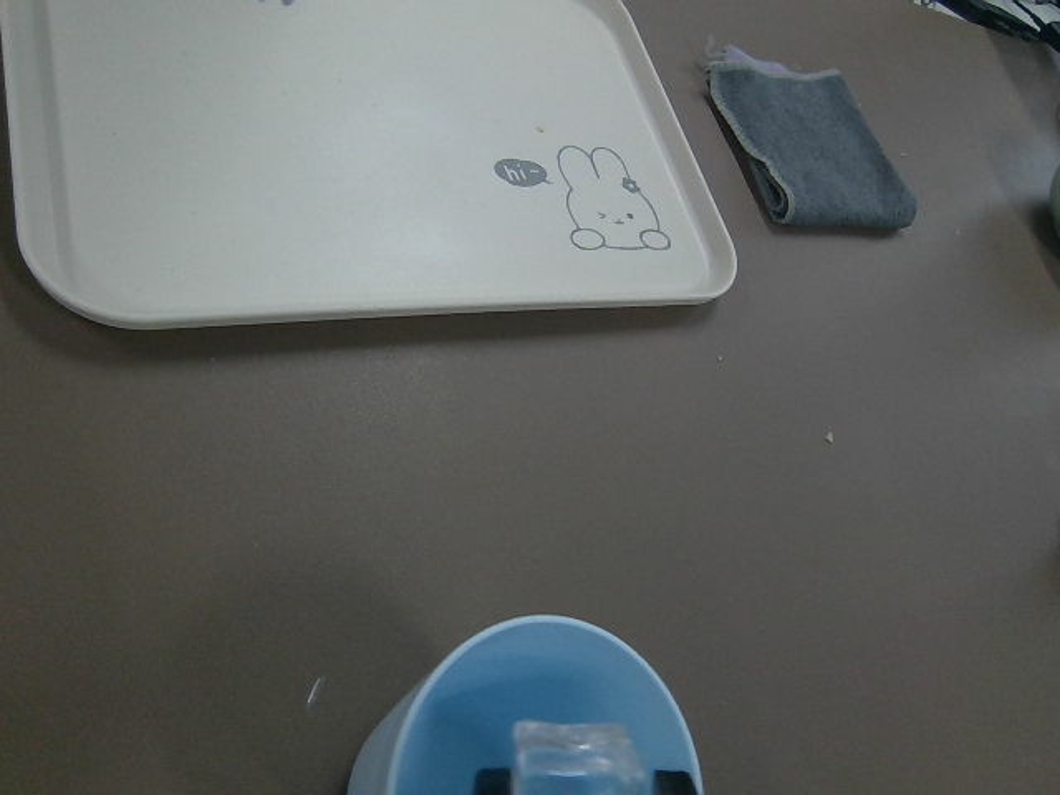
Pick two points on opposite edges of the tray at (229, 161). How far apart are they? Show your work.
Physical size ~ 31.0 cm
Opposite edges: (14, 163), (694, 163)
Size in pixels = 694 - 14 = 680 px
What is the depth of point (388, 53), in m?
0.361
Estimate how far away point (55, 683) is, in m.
0.206
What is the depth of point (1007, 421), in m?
0.454
